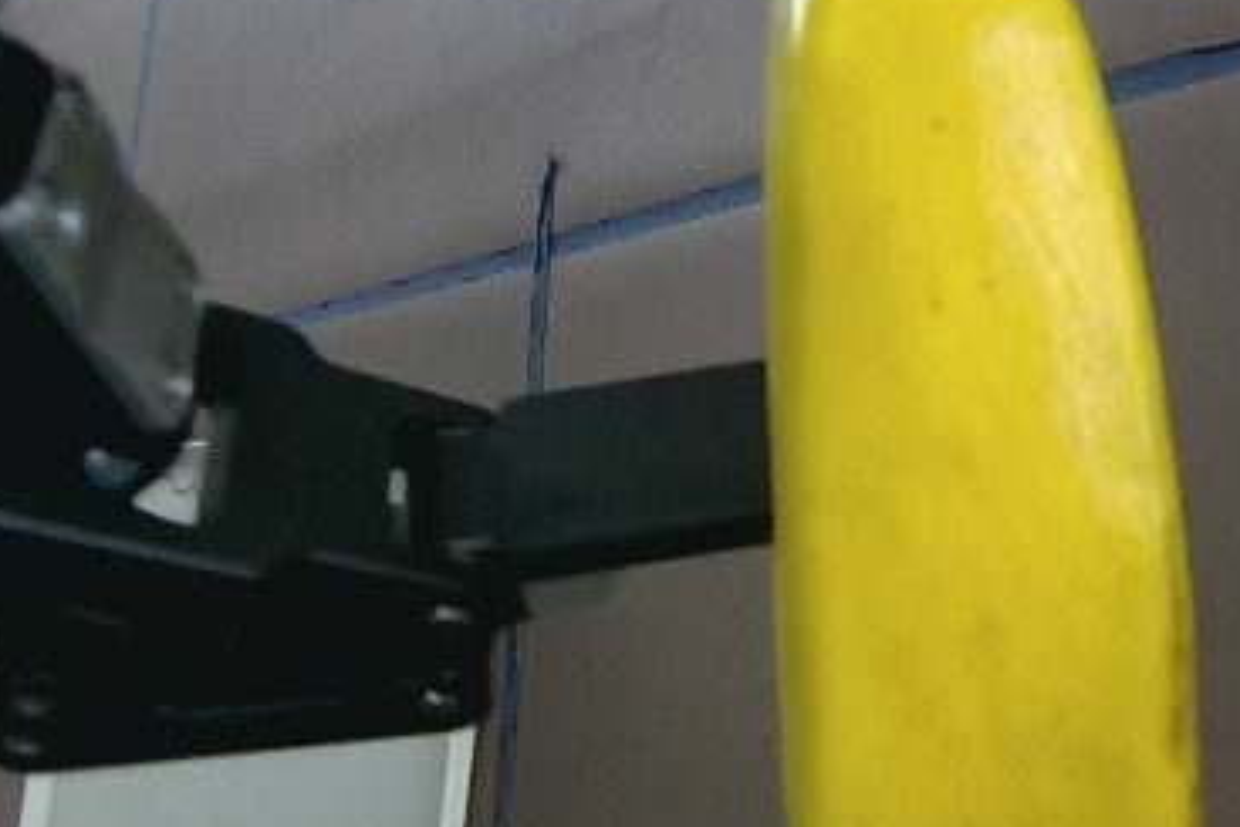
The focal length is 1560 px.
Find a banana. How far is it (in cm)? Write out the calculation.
Location: (981, 545)
Opposite edges: (774, 482), (1172, 467)
Apparent span = sqrt((1172 - 774)^2 + (482 - 467)^2) = 398 px
Actual span ≈ 3.3 cm
Depth = focal length * actual span / apparent span = 1560 * 3.3 / 398 = 12.9 cm
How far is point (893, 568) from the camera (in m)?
0.12
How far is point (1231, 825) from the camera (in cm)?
37.4
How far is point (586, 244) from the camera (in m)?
0.59
